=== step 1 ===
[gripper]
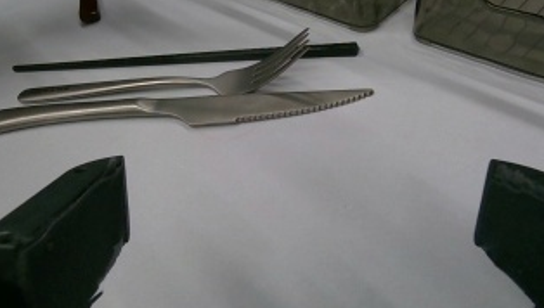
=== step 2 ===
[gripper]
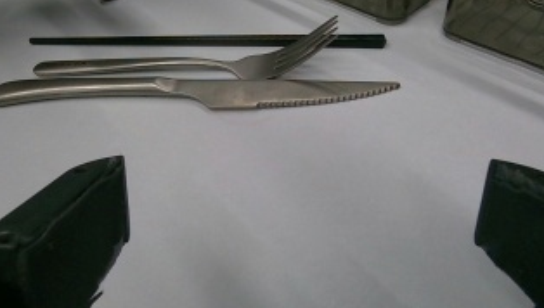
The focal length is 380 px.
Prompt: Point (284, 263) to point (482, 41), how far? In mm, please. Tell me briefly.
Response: Around 155 mm.

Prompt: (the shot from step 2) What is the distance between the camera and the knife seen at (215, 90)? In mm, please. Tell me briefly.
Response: Looks like 197 mm.

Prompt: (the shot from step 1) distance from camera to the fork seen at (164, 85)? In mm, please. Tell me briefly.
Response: About 221 mm.

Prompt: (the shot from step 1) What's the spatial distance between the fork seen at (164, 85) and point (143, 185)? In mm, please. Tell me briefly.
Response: approx 71 mm

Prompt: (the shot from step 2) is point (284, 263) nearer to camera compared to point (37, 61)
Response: Yes.

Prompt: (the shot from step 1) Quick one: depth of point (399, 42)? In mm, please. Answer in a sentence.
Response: Its depth is about 217 mm.

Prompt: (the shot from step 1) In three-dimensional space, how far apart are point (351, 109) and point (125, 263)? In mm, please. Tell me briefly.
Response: 125 mm or so.

